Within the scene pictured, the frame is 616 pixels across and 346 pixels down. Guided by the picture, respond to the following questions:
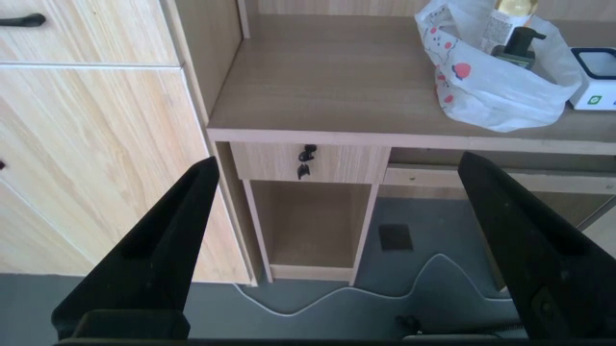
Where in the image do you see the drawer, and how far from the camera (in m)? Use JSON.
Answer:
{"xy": [288, 164], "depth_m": 0.609}

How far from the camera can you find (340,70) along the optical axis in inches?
25.94

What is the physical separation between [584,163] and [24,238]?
1.310 metres

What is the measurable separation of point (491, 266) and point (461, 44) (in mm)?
886

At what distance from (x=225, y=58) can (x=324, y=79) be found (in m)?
0.201

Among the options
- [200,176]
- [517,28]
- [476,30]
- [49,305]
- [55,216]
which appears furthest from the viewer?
[49,305]

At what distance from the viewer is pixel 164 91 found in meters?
0.482

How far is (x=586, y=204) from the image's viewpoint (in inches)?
28.92

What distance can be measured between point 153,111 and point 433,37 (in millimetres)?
494

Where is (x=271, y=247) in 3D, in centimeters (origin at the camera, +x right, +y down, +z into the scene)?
(-11.6, 21.3, 100.1)

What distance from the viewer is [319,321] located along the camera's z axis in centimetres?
100.2

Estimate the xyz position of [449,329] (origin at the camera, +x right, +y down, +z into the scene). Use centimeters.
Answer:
(44.3, 46.8, 99.6)

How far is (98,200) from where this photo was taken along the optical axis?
68.8cm

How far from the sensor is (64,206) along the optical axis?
0.706 meters

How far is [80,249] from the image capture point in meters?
0.850

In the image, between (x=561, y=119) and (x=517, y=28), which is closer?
(x=517, y=28)

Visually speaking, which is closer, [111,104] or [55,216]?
[111,104]

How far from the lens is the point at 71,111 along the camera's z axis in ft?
1.685
